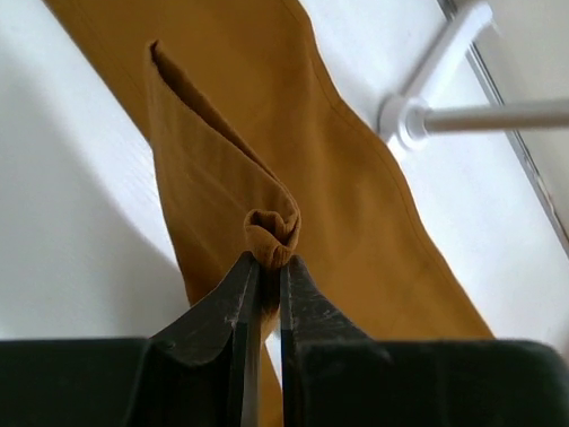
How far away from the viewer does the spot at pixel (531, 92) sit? 22.1 inches
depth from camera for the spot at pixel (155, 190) 13.7 inches
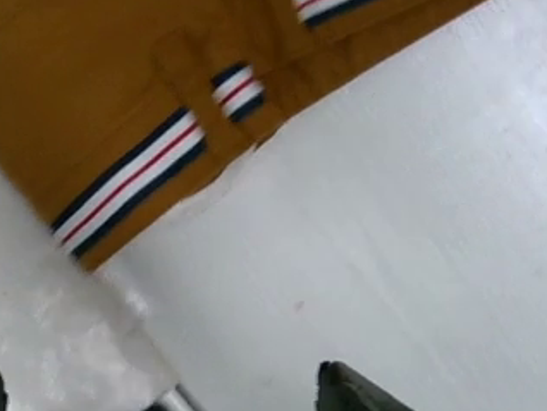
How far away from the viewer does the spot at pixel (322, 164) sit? 12.6 inches
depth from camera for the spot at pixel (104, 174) 10.7 inches
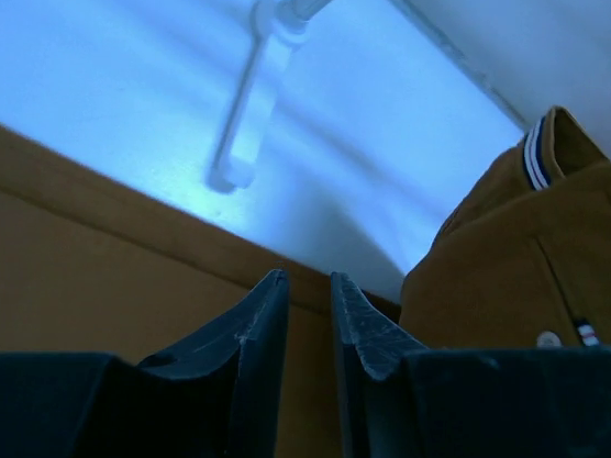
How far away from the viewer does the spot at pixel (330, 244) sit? 18.6 inches
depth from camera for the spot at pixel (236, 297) 15.9 inches
